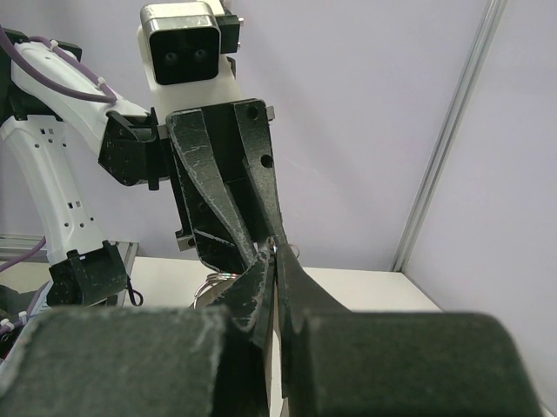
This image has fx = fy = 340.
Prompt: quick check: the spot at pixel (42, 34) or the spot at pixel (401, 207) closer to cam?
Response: the spot at pixel (42, 34)

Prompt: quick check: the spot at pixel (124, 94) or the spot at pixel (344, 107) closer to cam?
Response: the spot at pixel (124, 94)

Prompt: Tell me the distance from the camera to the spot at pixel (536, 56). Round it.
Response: about 68 cm

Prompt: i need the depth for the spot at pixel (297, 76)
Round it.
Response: about 74 cm

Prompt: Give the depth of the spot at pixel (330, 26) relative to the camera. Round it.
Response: about 72 cm

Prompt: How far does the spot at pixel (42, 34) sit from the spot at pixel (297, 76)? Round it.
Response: about 49 cm

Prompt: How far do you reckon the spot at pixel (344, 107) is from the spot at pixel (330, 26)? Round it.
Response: about 17 cm

